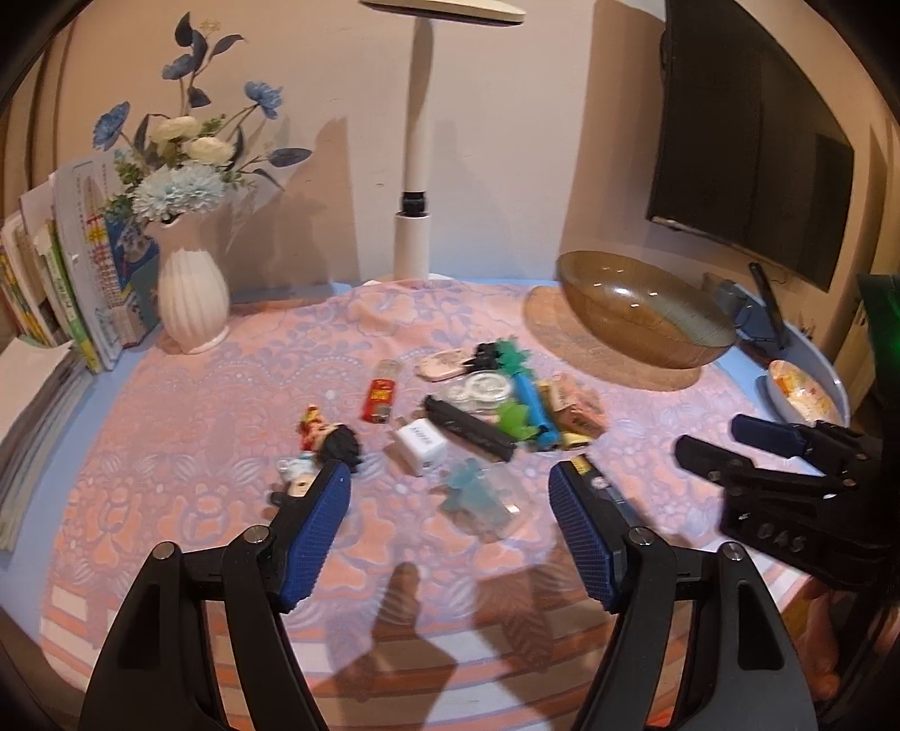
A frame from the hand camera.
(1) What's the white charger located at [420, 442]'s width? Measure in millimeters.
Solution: approx. 32 mm
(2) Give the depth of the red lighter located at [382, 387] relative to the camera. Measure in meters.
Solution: approx. 0.300 m
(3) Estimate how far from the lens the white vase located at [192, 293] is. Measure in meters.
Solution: approx. 0.292 m
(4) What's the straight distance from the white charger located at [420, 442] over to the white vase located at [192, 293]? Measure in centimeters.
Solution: approx. 29.5 cm
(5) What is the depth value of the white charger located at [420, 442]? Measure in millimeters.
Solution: approx. 233 mm
